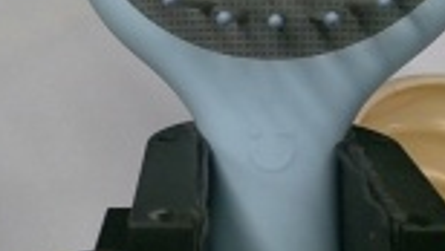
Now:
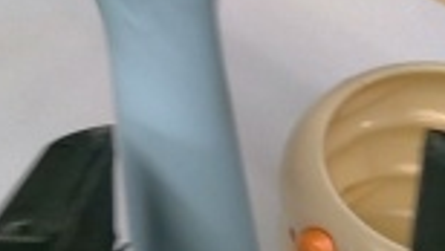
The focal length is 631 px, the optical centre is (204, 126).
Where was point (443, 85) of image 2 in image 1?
out of view
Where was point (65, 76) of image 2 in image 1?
[94, 44]
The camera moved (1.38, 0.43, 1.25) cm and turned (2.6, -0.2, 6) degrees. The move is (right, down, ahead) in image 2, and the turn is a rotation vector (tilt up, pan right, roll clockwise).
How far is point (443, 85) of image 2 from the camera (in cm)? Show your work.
Same point in image 1: out of view, so can't triangulate
Estimated depth: about 22.7 cm
